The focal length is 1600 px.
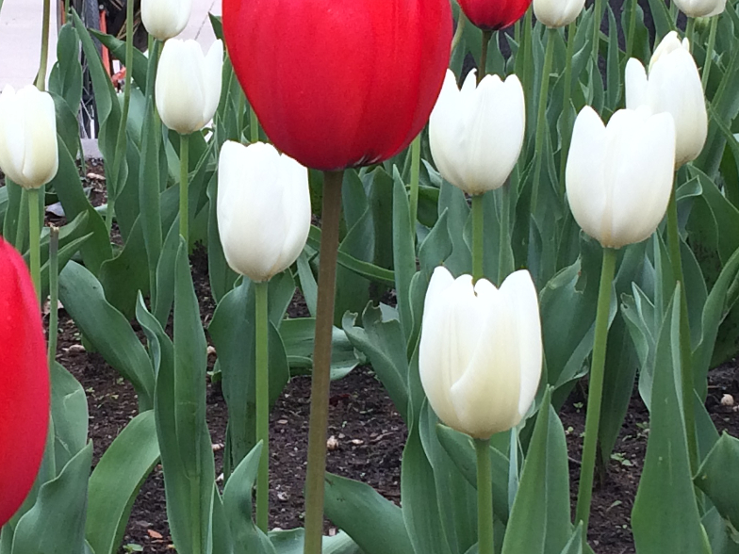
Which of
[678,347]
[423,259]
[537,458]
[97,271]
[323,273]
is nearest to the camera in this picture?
[323,273]

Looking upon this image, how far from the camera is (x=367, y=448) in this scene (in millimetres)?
2462

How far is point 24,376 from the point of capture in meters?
0.60

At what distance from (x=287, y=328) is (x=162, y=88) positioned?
59 centimetres

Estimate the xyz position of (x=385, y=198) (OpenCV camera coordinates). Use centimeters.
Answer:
(3, -14, 282)

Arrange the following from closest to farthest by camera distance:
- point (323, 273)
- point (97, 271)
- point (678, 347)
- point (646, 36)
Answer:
point (323, 273) < point (678, 347) < point (97, 271) < point (646, 36)

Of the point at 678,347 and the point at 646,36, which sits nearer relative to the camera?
the point at 678,347

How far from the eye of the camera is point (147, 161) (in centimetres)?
248

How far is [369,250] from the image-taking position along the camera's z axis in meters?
2.67

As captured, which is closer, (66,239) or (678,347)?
(678,347)

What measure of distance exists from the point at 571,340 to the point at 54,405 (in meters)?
0.70

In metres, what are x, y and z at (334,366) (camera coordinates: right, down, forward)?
(-0.06, 0.14, 2.54)

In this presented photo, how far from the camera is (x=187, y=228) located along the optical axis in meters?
2.64

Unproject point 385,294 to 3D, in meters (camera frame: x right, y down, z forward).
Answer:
(0.03, 0.03, 2.90)

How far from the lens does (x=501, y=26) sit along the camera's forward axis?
229 centimetres

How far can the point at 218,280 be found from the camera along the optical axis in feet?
7.99

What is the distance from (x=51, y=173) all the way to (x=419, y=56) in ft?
2.77

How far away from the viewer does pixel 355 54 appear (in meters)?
0.91

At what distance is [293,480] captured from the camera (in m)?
2.26

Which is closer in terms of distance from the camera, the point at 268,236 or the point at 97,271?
the point at 268,236

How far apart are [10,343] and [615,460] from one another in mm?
1966

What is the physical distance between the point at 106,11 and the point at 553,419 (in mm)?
4722

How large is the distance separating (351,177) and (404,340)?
0.69 m
